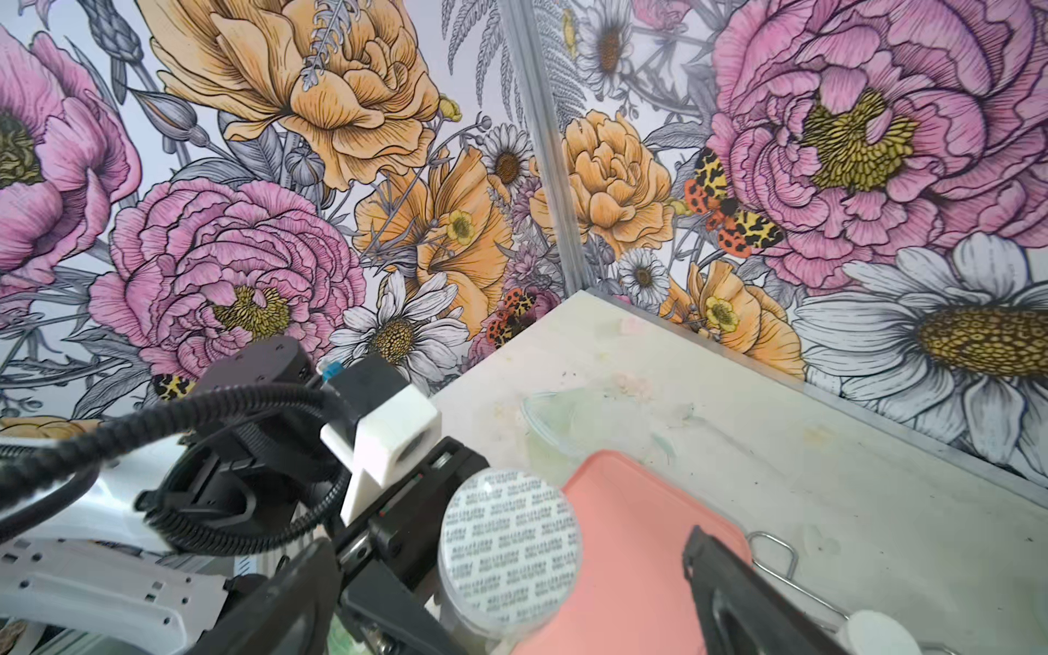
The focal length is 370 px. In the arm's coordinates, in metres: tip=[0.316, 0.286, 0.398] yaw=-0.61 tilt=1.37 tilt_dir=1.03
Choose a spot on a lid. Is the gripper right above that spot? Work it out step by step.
Lid: at (509, 545)
Going straight down, the gripper lands at: (555, 611)
Gap right in the picture: about -0.013 m
Gap up in the picture: about 0.017 m
Picture right, in the arm's axes = (cos(yaw), sin(yaw)) = (cos(-0.61), sin(-0.61)) = (0.820, -0.573)
Picture up, in the arm's axes = (-sin(yaw), cos(yaw)) = (0.573, 0.820)
Move = gap right * picture right + gap up * picture up = -0.013 * (0.820, -0.573) + 0.017 * (0.573, 0.820) = (-0.001, 0.021) m
Goal = tip + move = (0.316, 0.286) + (-0.001, 0.021) = (0.315, 0.307) m
Distance to move = sqrt((-0.001)^2 + 0.021^2) = 0.021 m
Lined up (within 0.02 m)? 0.021 >= 0.02, so no
